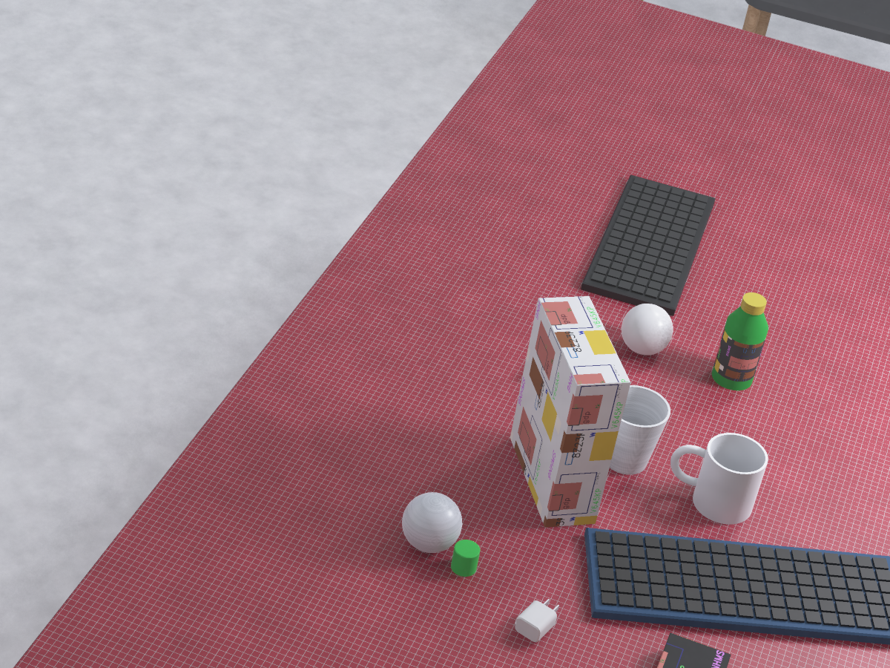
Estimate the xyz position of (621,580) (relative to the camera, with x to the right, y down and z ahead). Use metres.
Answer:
(0.195, 0.271, 1.982)

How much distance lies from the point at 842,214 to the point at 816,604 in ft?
2.79

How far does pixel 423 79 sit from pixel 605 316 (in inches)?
74.45

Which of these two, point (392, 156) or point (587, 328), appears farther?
point (392, 156)

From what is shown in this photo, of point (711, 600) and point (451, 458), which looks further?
point (451, 458)

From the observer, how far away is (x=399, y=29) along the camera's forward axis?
14.285ft

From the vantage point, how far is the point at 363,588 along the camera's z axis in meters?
1.94

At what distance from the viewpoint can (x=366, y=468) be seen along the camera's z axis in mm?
2095

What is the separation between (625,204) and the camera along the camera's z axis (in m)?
2.58

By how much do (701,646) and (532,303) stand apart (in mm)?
634

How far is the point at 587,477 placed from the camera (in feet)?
6.62

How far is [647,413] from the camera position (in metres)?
2.15

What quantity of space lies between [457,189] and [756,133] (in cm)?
53.9

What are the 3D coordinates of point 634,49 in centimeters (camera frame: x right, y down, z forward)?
(31.6, -47.4, 299.6)

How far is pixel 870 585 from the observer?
202.5 cm

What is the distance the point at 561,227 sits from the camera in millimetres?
2547

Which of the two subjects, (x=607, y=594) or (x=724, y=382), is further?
(x=724, y=382)
